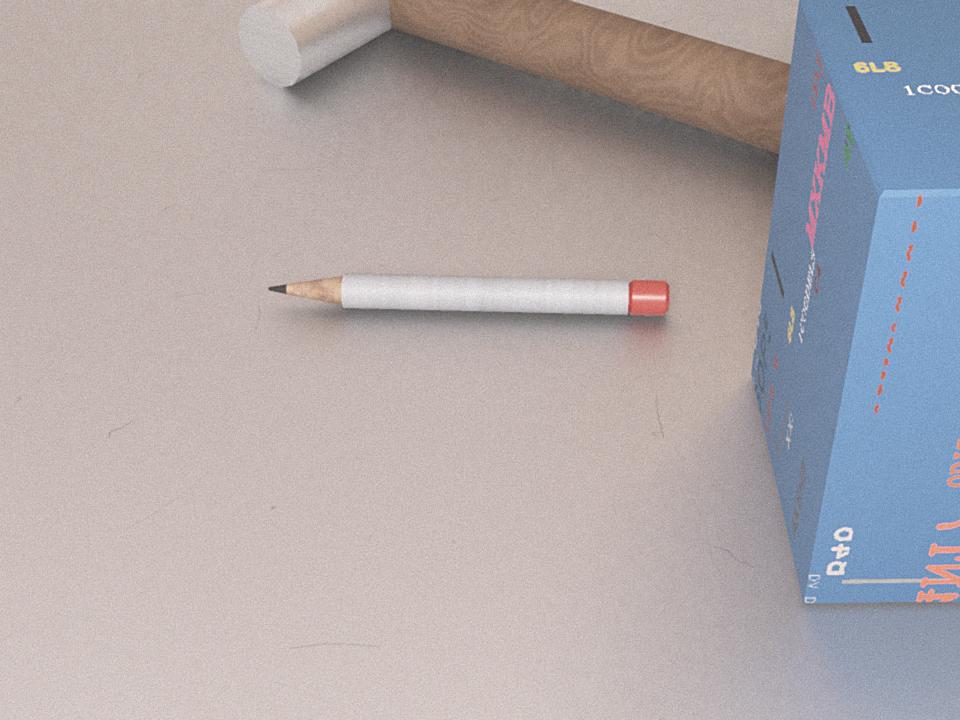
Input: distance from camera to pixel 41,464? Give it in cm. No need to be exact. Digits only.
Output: 30
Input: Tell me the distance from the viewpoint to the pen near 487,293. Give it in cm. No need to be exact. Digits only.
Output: 33
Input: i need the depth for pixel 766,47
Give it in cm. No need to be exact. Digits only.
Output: 44
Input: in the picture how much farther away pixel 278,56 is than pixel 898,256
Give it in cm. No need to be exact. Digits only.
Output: 21
